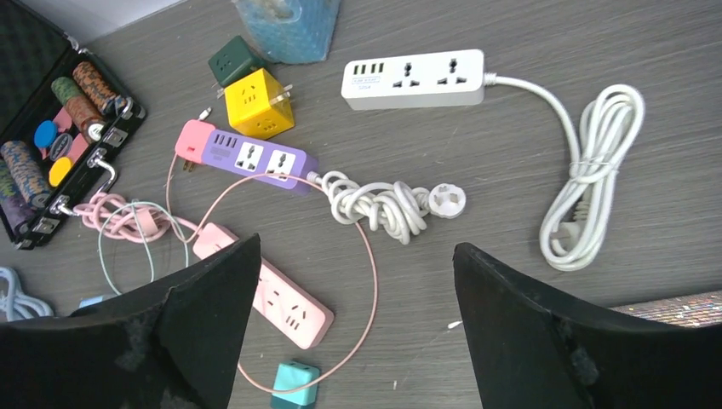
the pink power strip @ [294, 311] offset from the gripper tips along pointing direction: 0.079 metres
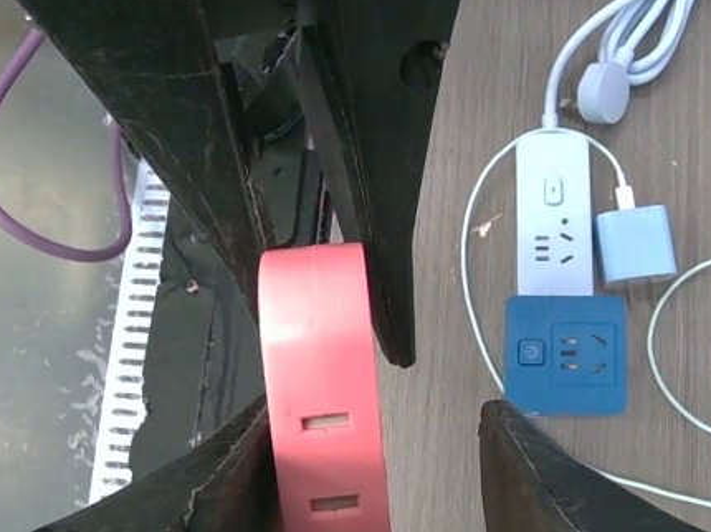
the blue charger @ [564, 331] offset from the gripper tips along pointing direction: 0.144 metres
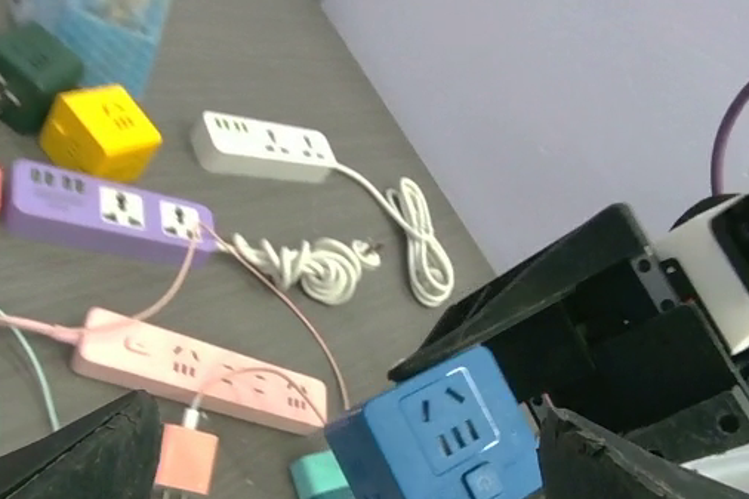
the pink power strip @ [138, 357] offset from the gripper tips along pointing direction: 0.196 metres
